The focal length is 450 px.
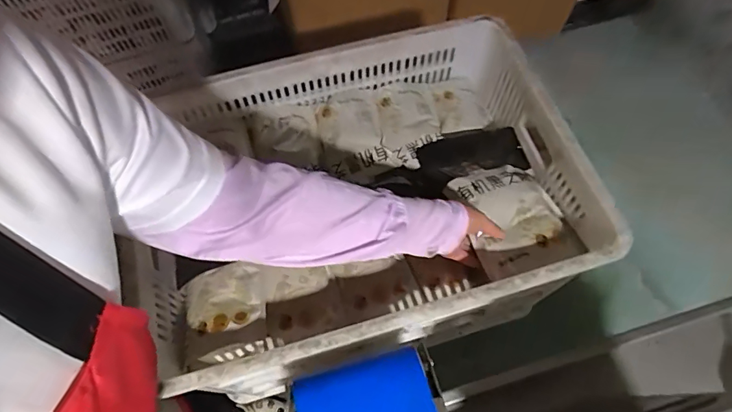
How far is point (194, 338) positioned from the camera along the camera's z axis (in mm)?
573

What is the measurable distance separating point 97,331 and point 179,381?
286mm

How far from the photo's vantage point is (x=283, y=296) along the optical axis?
1.993 feet

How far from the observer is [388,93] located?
0.772 metres

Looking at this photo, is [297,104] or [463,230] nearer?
[463,230]

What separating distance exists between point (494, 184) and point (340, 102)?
0.280 meters

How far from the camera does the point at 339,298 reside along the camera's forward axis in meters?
0.605

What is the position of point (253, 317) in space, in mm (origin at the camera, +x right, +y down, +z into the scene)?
(-144, 143, 569)

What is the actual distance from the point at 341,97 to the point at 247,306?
376 millimetres

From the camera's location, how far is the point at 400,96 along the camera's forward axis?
2.459 feet

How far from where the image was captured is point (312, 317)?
1.923 ft

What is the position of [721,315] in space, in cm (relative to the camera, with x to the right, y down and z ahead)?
(47.6, 14.7, 60.2)

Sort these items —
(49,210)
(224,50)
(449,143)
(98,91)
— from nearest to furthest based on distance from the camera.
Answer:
(49,210), (98,91), (449,143), (224,50)

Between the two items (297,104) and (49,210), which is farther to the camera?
(297,104)

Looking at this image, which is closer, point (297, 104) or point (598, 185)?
point (598, 185)

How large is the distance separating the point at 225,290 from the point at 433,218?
0.979 ft

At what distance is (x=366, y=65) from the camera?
71.5 cm

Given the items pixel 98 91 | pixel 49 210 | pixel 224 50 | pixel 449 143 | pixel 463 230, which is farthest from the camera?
pixel 224 50

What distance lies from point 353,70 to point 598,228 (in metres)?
0.428

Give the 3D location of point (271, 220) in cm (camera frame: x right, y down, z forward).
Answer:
(-8.3, 1.3, 39.0)

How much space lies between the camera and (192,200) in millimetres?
305

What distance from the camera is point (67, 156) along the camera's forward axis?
8.44 inches

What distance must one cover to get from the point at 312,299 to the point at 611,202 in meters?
0.404
